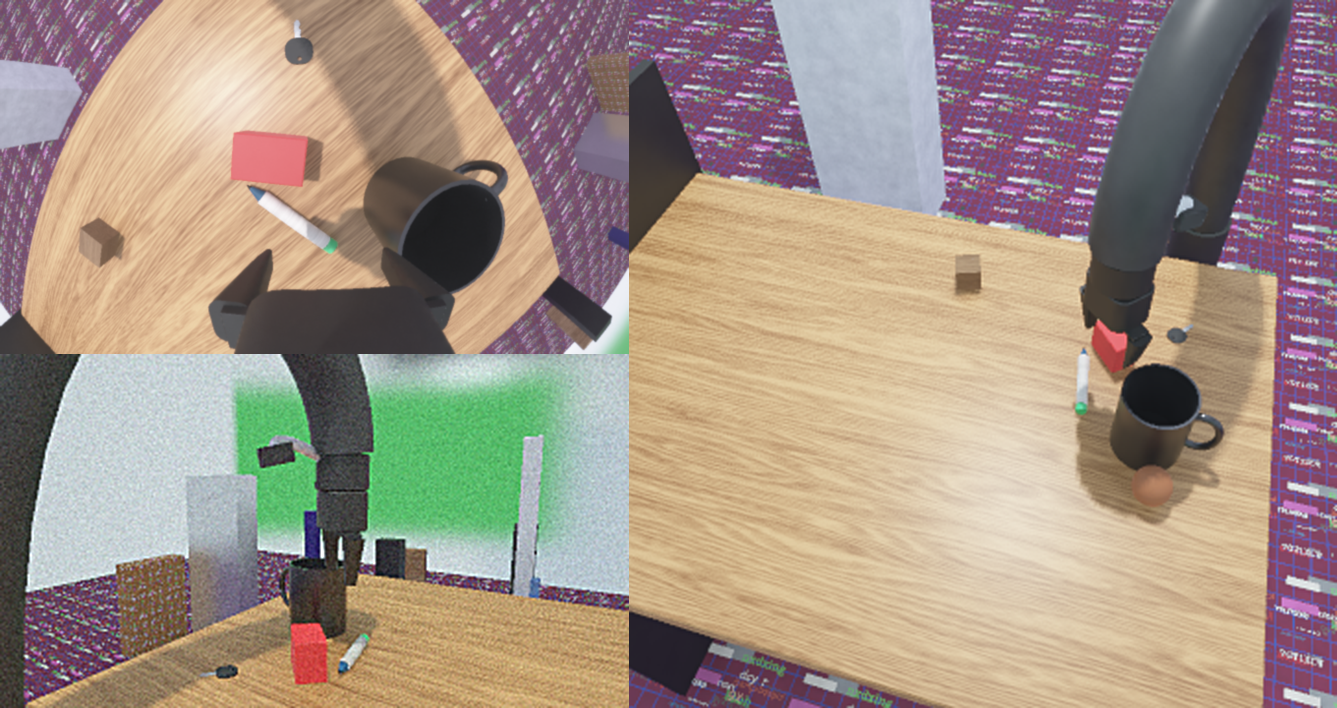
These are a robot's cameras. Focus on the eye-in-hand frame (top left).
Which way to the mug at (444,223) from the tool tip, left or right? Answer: Right.
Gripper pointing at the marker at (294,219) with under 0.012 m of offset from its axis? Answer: No.
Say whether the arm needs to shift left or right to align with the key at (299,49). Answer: Left.
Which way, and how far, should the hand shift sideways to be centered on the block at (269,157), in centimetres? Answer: Left: 4.2 cm.
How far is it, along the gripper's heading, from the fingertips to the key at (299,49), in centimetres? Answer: ~9.9 cm.
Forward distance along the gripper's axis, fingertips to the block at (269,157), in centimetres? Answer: ~5.2 cm.
